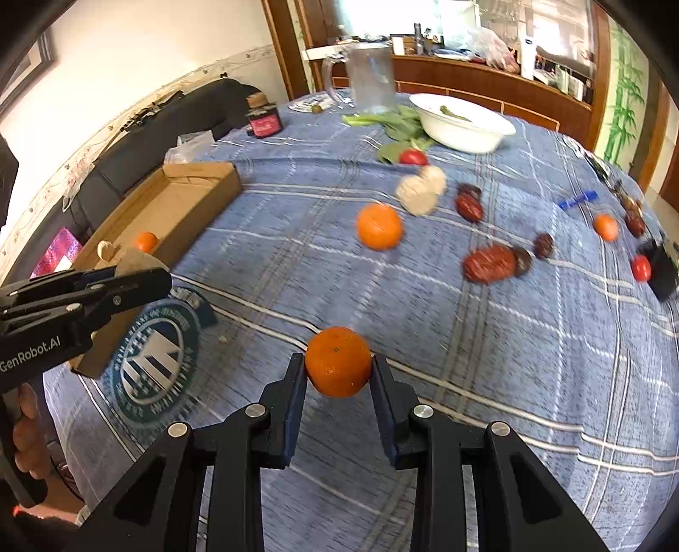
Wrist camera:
To pick up the orange at (338, 361), how wide is it across?
1: 96mm 2: 52mm 3: 29mm
3
Which is nearer to us in this shot, the white bowl or the wrinkled red date at (493, 263)?
1: the wrinkled red date 2: the white bowl
1
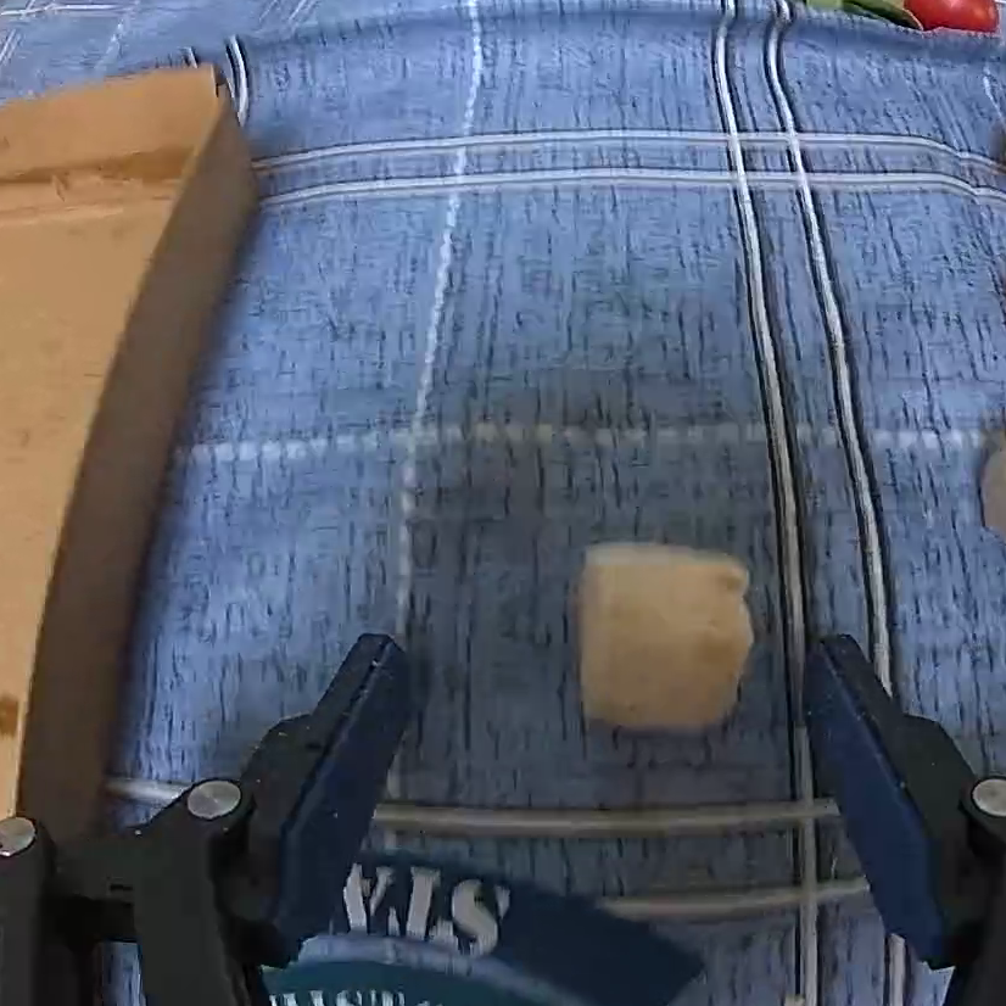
To pick up the pale sugarcane chunk at (660, 616), how wide is it across in mm?
24mm
Which is nearer to us in this shot, the pale sugarcane chunk at (660, 616) or the tomato at (951, 0)?
1: the tomato 2: the pale sugarcane chunk
2
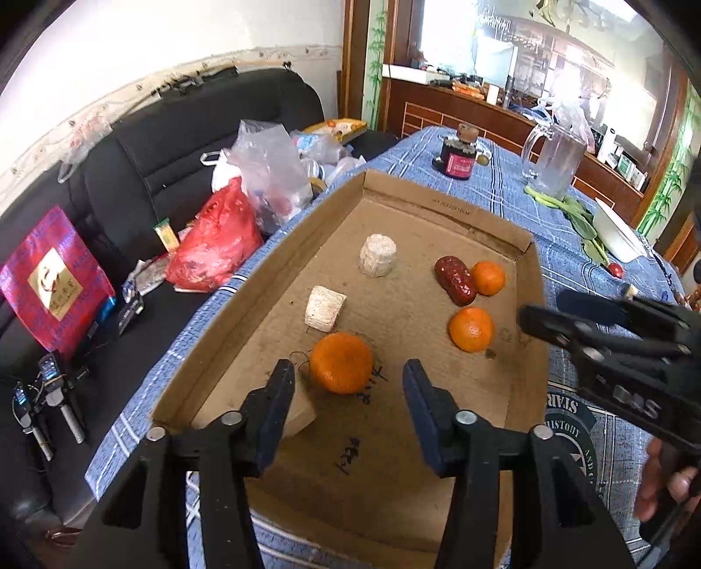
Which is nearer to us in this shot, the shallow cardboard tray or the small bottle at (458, 152)?
1: the shallow cardboard tray 2: the small bottle
1
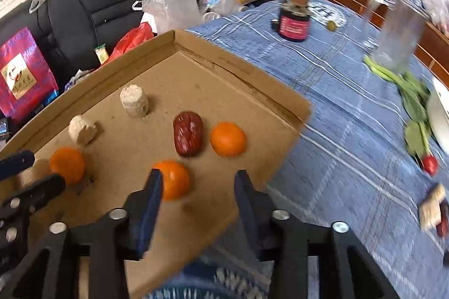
Which is nearer to us in this shot, the box at (182, 71) or the orange at (66, 162)?
1: the box 2: the orange
2
